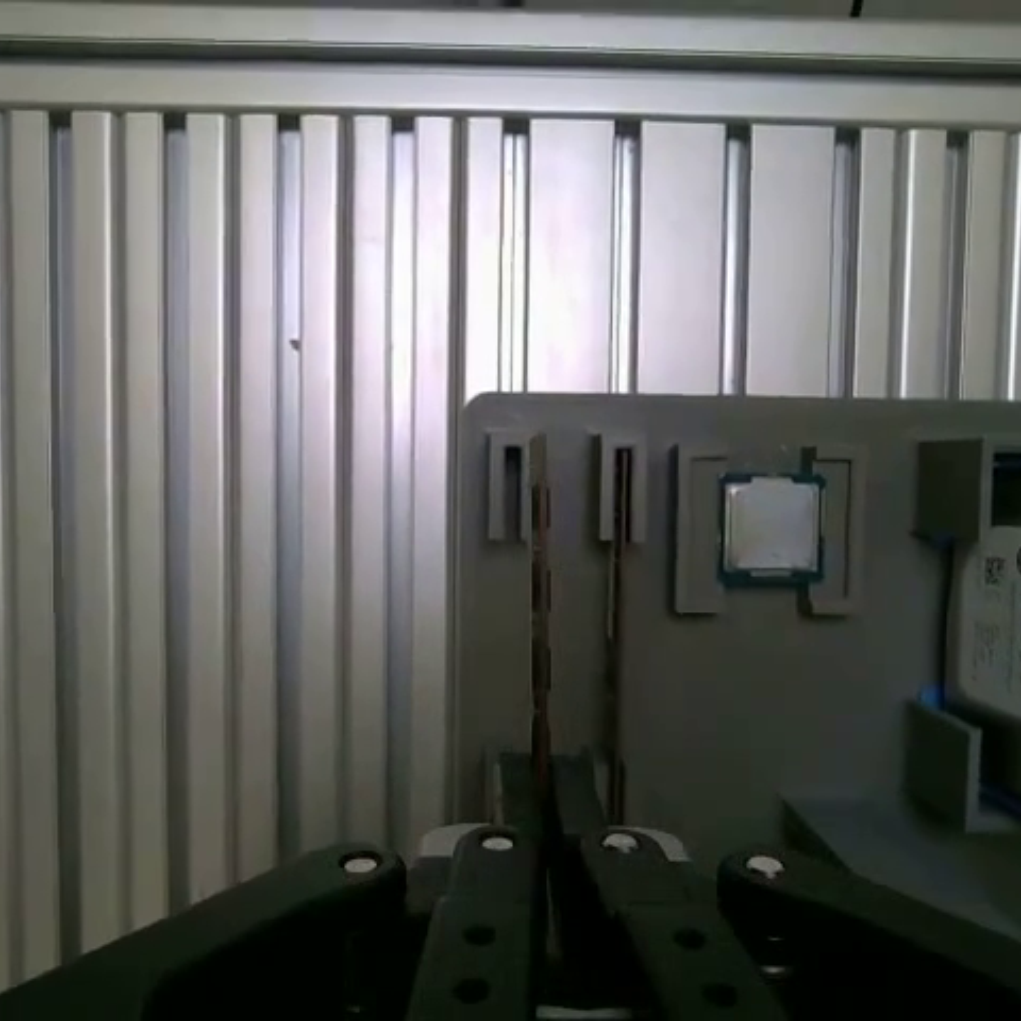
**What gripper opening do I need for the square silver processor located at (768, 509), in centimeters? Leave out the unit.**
3.3

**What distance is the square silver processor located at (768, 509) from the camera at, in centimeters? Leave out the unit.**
28.1

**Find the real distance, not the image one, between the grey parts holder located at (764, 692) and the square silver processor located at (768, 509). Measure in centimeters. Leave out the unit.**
6.6

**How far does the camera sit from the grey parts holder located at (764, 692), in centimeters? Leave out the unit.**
29.7

